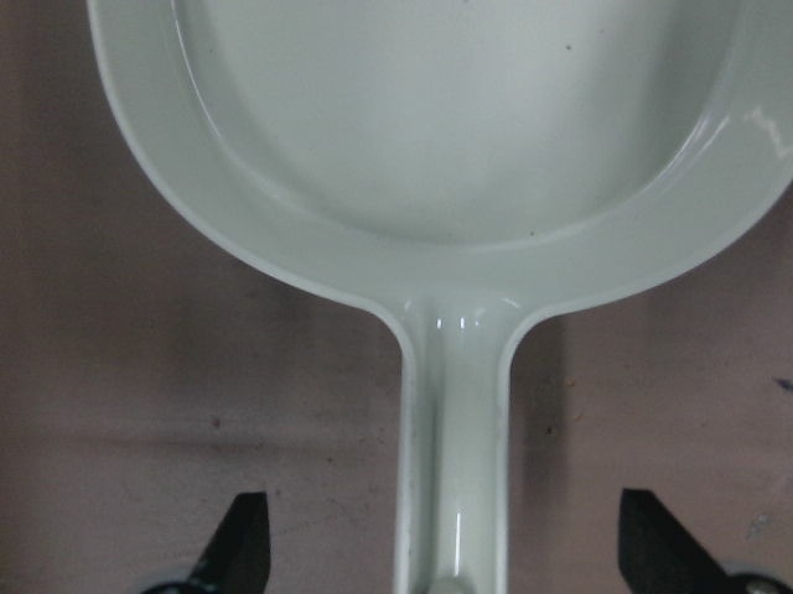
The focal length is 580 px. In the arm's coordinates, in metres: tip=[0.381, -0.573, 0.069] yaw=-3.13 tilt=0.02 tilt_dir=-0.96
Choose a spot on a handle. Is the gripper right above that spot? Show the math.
Handle: pixel (451, 458)
Where the gripper would land: (441, 503)
Error right in the picture ~ 0.003 m
Error up in the picture ~ 0.011 m
Picture right, in the arm's axes = (cos(yaw), sin(yaw)) = (cos(-3.13), sin(-3.13)) = (-1.000, -0.012)
Picture up, in the arm's axes = (-sin(yaw), cos(yaw)) = (0.012, -1.000)
Move = error right * picture right + error up * picture up = 0.003 * (-1.000, -0.012) + 0.011 * (0.012, -1.000) = (-0.003, -0.011) m
Target = tip + move = (0.381, -0.573) + (-0.003, -0.011) = (0.378, -0.584) m
Length of the move = sqrt((-0.003)**2 + (-0.011)**2) = 0.011 m
Lined up (within 0.02 m)? 0.011 < 0.02, so yes
